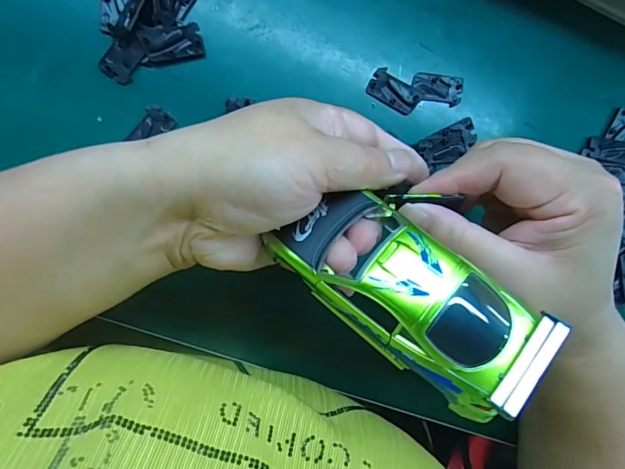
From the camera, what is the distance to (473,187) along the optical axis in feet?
0.64

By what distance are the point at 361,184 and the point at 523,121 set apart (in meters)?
0.16

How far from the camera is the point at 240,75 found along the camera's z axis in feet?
0.88

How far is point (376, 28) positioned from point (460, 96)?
69mm

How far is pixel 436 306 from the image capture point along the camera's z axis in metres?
0.17

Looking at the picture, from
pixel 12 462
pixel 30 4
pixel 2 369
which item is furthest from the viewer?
pixel 30 4

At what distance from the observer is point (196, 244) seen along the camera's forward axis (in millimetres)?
193

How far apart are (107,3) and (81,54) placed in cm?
3.3

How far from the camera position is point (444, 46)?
278 millimetres

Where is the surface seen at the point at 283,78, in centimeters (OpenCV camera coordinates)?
(-1.8, -9.7, 27.0)

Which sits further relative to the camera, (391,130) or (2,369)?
(391,130)

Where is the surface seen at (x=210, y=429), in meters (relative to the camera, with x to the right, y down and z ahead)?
(-0.043, 0.082, 0.183)

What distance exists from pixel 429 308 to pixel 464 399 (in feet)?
0.12

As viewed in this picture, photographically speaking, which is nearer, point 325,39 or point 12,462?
point 12,462

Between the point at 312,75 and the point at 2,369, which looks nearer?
the point at 2,369

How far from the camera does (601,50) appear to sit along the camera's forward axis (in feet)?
0.96

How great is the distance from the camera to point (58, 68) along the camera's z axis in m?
0.26

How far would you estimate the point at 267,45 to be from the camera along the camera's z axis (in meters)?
0.27

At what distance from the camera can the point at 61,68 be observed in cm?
25.5

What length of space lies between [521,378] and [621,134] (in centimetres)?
23.0

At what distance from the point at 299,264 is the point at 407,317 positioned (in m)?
0.05

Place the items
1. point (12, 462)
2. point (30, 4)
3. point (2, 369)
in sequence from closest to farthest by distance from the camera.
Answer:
point (12, 462) → point (2, 369) → point (30, 4)

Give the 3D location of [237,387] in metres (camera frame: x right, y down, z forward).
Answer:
(-0.036, 0.073, 0.207)
